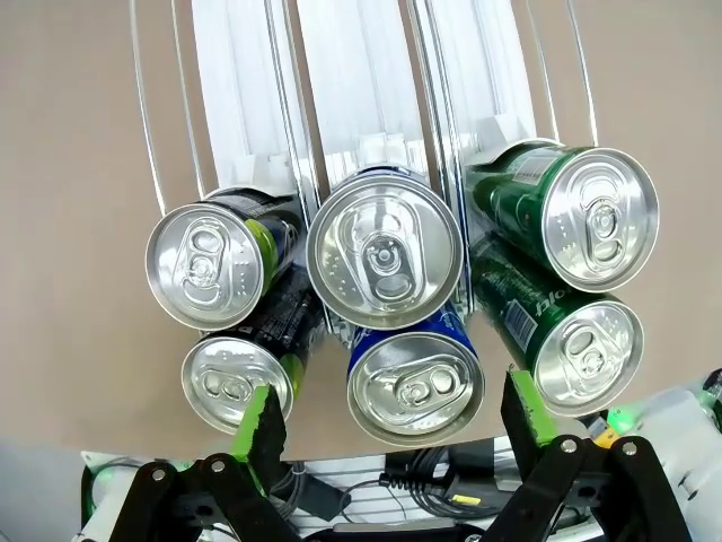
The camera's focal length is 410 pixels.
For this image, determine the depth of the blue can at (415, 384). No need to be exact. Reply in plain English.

The estimated depth of the blue can at (415, 384) from the camera is 6 inches.

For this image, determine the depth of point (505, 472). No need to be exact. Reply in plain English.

The estimated depth of point (505, 472) from the camera is 19 inches.

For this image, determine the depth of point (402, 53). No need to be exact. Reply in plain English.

The estimated depth of point (402, 53) from the camera is 9 inches.

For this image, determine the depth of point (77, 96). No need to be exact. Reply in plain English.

The estimated depth of point (77, 96) from the camera is 10 inches.

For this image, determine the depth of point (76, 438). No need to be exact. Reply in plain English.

The estimated depth of point (76, 438) from the camera is 14 inches.

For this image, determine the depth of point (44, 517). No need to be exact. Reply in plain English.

The estimated depth of point (44, 517) from the camera is 59 inches.

